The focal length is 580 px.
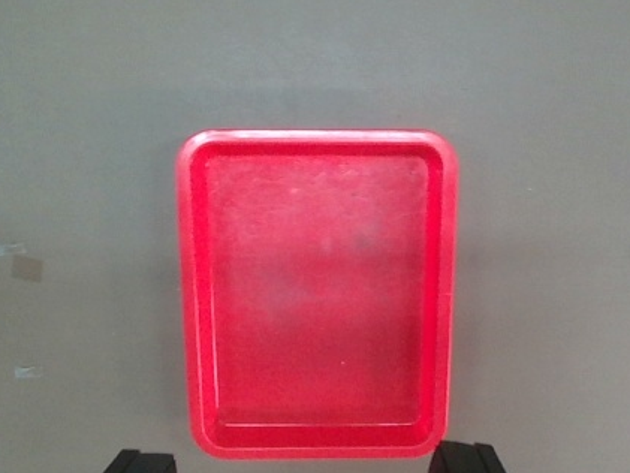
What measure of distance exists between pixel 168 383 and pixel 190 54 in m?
0.335

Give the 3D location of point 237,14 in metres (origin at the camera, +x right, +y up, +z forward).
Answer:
(-0.073, 0.209, 0.563)

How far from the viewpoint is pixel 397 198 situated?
22.71 inches

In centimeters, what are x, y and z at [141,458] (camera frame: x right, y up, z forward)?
(-7.0, -8.9, 23.0)

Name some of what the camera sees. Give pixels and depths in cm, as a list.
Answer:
- red tray (198, 303): 57.5 cm

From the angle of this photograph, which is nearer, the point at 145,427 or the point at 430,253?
the point at 430,253

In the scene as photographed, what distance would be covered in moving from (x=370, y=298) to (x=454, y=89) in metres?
0.222

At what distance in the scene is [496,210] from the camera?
578 mm

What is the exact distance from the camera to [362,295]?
59.1 cm

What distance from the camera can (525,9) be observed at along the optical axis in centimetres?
55.2

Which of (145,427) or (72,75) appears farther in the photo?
(145,427)

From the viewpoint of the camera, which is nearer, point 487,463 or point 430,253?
point 487,463

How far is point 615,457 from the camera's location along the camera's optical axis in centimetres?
60.9

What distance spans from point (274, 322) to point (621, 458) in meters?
0.414

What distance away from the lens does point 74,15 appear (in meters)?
0.568

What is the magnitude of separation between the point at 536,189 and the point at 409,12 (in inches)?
8.32

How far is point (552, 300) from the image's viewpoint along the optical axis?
0.588 m

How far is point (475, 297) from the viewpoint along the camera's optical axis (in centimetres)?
59.0
